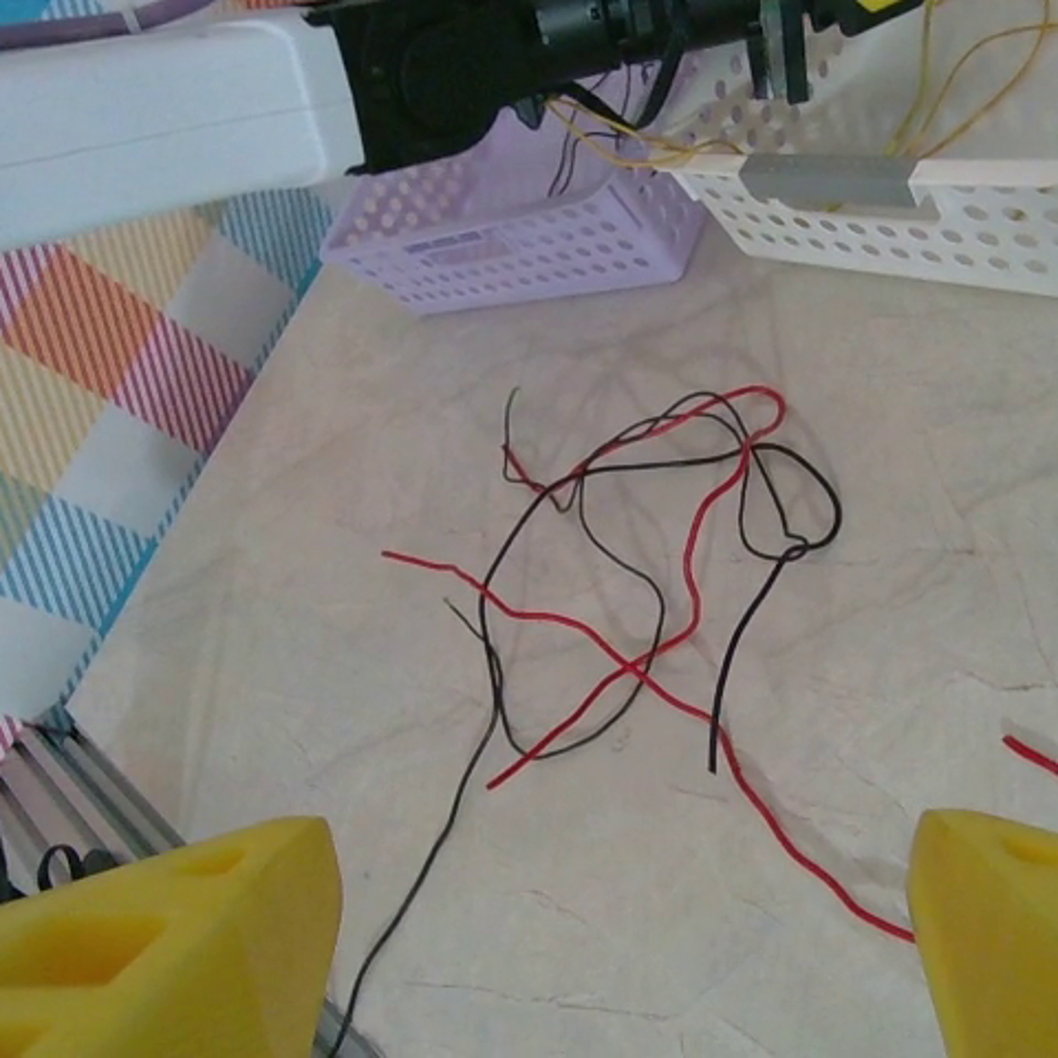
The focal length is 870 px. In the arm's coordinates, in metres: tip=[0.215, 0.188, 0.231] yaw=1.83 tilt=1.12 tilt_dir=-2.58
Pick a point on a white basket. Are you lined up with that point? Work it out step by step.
White basket: pixel (1006, 210)
Spot straight below the gripper: (1028, 1001)
Offset right in the picture ≈ 0.065 m, after correcting for the viewing angle (in raw pixels, the point is left of the landing spot)
Offset up in the picture ≈ 0.235 m
Picture right, in the arm's axes = (cos(yaw), sin(yaw)) = (cos(1.83), sin(1.83)) = (-0.256, 0.967)
Picture up, in the arm's axes = (-sin(yaw), cos(yaw)) = (-0.967, -0.256)
Move = offset right × picture right + offset up × picture up = 0.065 × (-0.256, 0.967) + 0.235 × (-0.967, -0.256) = (-0.244, 0.003) m
Target = tip + move = (0.215, 0.188) + (-0.244, 0.003) = (-0.029, 0.191) m
Distance to move = √((-0.244)² + 0.003²) = 0.244 m
Lined up (within 0.02 m)? 0.244 ≥ 0.02, so no
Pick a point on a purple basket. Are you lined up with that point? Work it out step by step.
Purple basket: pixel (457, 232)
Spot straight below the gripper: (1028, 1001)
Offset right in the picture ≈ -0.184 m
Offset up in the picture ≈ 0.376 m
Picture right, in the arm's axes = (cos(yaw), sin(yaw)) = (cos(1.83), sin(1.83)) = (-0.256, 0.967)
Picture up, in the arm's axes = (-sin(yaw), cos(yaw)) = (-0.967, -0.256)
Move = offset right × picture right + offset up × picture up = -0.184 × (-0.256, 0.967) + 0.376 × (-0.967, -0.256) = (-0.316, -0.274) m
Target = tip + move = (0.215, 0.188) + (-0.316, -0.274) = (-0.101, -0.086) m
Distance to move = √((-0.316)² + (-0.274)²) = 0.418 m
Lined up (within 0.02 m)? 0.418 ≥ 0.02, so no
